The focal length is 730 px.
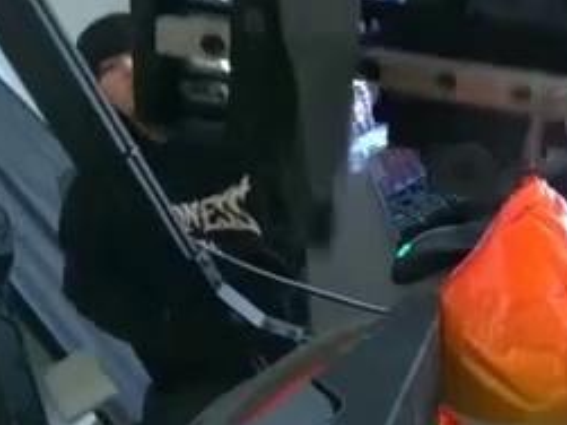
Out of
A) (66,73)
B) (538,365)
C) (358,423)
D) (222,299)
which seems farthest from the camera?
(222,299)

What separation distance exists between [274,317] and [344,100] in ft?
1.647

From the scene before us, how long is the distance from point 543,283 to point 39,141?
3305 mm

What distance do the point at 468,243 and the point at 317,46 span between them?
0.766 meters

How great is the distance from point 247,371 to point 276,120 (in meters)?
0.472

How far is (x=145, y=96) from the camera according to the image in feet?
0.693

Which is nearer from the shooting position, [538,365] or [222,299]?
[538,365]

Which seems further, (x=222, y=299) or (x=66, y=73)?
(x=222, y=299)

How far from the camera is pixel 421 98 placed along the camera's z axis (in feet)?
0.643

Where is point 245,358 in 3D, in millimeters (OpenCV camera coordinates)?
(-27, 118, 626)

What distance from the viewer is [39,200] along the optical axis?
3.003m

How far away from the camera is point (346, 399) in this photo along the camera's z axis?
0.231 feet

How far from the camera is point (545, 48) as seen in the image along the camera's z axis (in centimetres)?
18.4

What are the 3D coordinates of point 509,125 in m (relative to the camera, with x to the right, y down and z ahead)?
(0.062, -0.024, 0.193)

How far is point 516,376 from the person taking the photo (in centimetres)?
8.9

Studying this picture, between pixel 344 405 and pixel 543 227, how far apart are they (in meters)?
0.043

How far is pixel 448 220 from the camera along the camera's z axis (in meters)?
0.974

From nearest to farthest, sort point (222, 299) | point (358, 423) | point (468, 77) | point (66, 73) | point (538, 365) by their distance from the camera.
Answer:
1. point (358, 423)
2. point (538, 365)
3. point (468, 77)
4. point (66, 73)
5. point (222, 299)

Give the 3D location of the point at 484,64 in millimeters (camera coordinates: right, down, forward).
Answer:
(53, -40, 188)

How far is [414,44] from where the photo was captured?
0.191 metres

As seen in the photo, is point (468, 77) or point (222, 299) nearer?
point (468, 77)

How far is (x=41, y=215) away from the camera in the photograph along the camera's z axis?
296.2 centimetres
